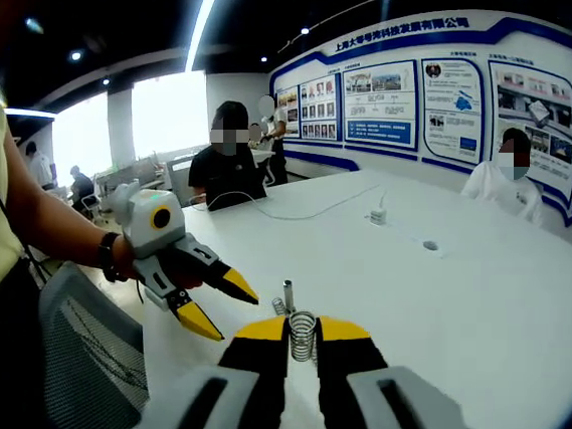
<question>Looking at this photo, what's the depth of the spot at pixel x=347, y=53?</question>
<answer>2.26 meters</answer>
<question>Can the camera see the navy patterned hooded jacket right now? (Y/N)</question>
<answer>N</answer>
